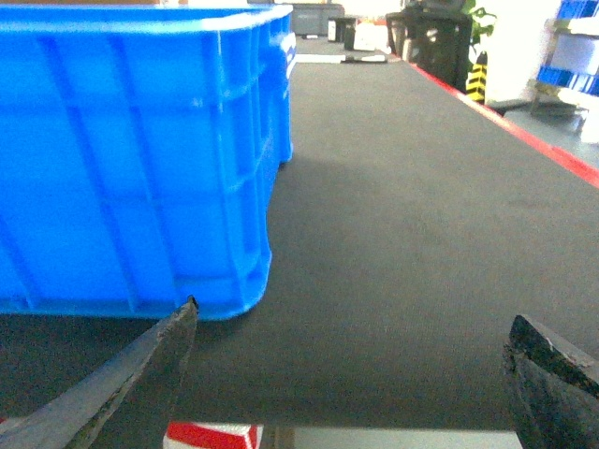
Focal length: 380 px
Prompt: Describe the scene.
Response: A large blue bin-like container stands on the left of a flat, dark grey surface, with a red strip running along the surface's right side. Two dark gripper fingers reach in from the bottom corners. The background is cluttered and includes something with yellow and black stripes.

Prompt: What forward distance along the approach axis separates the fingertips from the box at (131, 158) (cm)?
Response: Estimated 9.6 cm.

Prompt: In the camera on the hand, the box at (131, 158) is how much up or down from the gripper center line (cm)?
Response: Just 1.1 cm up.

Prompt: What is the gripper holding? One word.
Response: Nothing

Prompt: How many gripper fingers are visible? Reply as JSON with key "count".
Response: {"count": 2}

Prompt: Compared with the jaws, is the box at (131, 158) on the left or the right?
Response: The answer is left.

